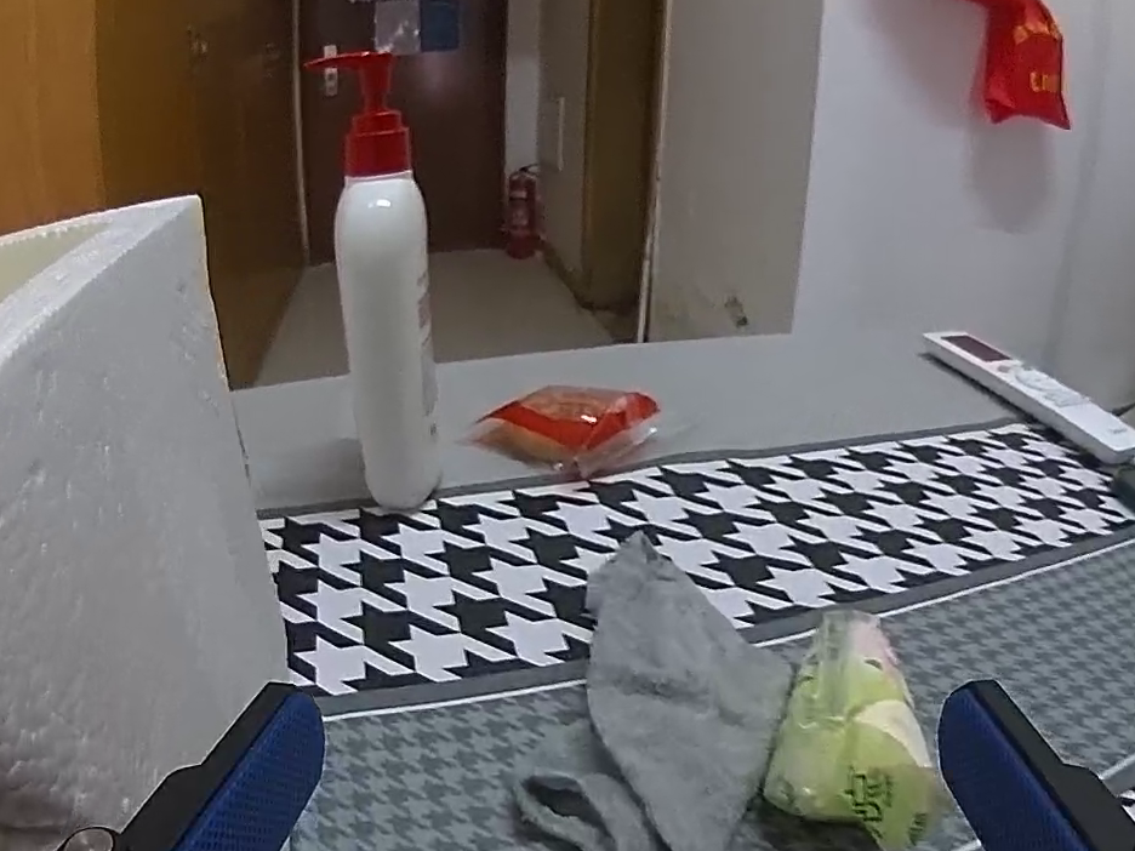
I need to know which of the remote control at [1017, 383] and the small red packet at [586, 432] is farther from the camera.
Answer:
the remote control
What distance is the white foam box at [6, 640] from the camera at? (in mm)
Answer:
64 mm
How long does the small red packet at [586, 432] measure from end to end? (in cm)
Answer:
9.2 cm
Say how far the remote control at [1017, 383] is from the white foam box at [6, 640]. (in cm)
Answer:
51.7 cm
